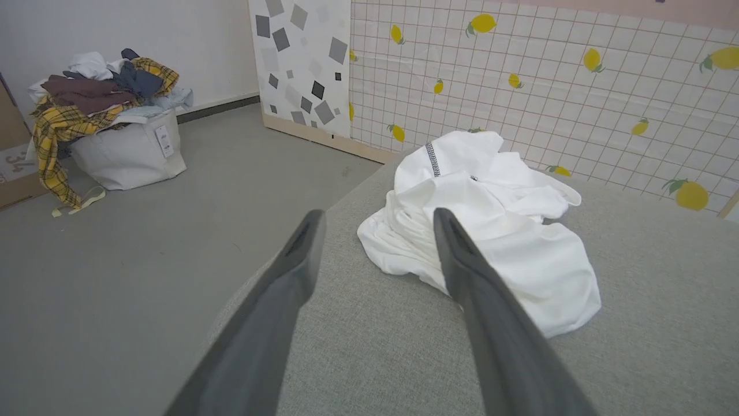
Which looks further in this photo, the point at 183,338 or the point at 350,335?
the point at 183,338

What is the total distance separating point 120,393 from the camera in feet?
1.64

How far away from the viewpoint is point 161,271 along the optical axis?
2.433 feet

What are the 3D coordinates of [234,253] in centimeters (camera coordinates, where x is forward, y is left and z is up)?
(80.3, 37.7, -16.0)

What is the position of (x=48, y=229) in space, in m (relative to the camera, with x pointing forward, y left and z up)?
(0.862, 1.024, -0.103)

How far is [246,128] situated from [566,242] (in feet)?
5.34

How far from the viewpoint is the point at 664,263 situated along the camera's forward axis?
0.28 metres

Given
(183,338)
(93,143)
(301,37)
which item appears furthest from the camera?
(301,37)

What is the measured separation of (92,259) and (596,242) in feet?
3.72

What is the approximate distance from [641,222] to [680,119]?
633 millimetres

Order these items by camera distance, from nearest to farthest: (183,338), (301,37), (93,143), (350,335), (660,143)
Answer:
(350,335), (183,338), (660,143), (93,143), (301,37)

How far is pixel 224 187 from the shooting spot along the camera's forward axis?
1.08 m

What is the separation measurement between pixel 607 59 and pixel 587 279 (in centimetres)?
81.2

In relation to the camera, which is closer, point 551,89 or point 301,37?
point 551,89

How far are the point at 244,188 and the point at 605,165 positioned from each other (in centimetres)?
120.8

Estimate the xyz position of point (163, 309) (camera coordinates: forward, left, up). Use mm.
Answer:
(648, 476, -263)

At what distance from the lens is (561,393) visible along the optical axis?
5.6 centimetres

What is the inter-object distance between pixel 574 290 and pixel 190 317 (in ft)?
2.40

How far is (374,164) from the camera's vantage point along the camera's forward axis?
1256 millimetres

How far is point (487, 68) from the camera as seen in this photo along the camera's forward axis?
88.4 cm

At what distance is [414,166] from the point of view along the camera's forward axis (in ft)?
1.16

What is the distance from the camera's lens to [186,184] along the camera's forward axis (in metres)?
1.10

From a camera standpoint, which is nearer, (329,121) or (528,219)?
(528,219)
